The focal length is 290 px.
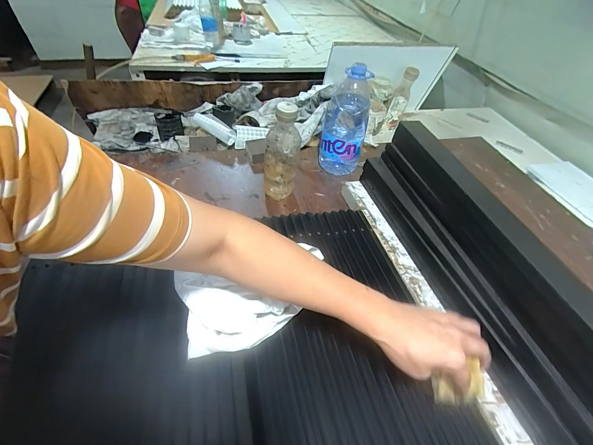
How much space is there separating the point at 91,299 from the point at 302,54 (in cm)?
131.8

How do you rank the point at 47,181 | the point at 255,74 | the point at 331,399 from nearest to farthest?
the point at 47,181
the point at 331,399
the point at 255,74

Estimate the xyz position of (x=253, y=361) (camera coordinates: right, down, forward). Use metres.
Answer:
(-0.057, 0.181, 0.376)

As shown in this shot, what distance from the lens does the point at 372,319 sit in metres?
0.317

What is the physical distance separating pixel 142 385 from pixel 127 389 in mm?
17

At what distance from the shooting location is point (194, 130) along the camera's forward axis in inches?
32.86

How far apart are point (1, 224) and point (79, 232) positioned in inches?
1.57

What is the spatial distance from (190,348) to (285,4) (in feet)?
7.721

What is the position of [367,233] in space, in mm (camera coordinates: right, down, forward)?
(137, 20, 558)

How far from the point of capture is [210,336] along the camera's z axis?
382mm

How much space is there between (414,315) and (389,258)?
0.192 meters

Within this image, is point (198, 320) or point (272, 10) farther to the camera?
point (272, 10)

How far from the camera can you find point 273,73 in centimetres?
126.3

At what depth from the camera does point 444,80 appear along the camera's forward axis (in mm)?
1253

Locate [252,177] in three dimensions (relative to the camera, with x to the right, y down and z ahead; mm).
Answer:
(-108, -109, 706)

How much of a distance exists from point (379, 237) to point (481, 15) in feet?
3.428

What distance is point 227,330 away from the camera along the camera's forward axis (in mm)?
385

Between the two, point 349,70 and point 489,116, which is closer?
point 349,70

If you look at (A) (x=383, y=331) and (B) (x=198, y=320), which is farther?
(B) (x=198, y=320)

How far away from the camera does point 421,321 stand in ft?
1.073

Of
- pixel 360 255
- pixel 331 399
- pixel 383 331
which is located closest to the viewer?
pixel 383 331

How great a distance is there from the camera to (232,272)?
31.7 cm

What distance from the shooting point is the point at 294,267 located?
316 millimetres
